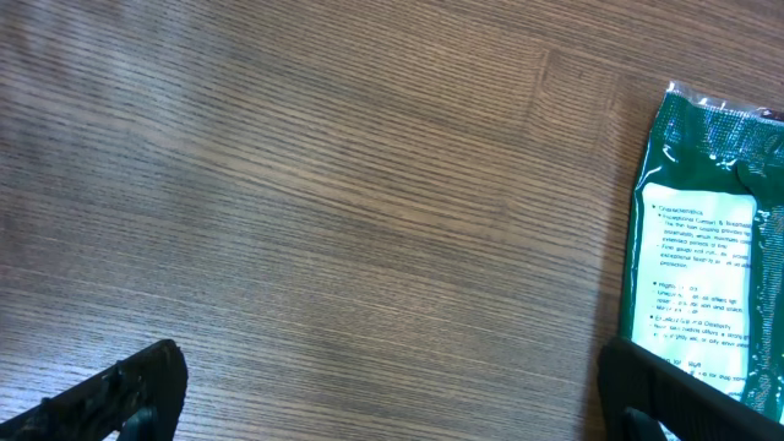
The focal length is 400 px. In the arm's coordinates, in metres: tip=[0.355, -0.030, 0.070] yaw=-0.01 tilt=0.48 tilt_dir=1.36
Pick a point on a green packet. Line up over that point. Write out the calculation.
Green packet: pixel (709, 256)
Going straight down, the gripper lands at: (371, 299)
Error right in the picture ≈ 0.153 m
Error up in the picture ≈ 0.020 m
Picture right, in the arm's axes = (cos(yaw), sin(yaw)) = (cos(-0.01), sin(-0.01)) = (1.000, -0.010)
Picture up, in the arm's axes = (-sin(yaw), cos(yaw)) = (0.010, 1.000)
Move = error right × picture right + error up × picture up = 0.153 × (1.000, -0.010) + 0.020 × (0.010, 1.000) = (0.153, 0.018) m
Target = tip + move = (0.355, -0.030) + (0.153, 0.018) = (0.508, -0.012) m
Length of the move = √(0.153² + 0.018²) = 0.154 m
Lined up before the move (within 0.02 m)? 0.154 ≥ 0.02, so no
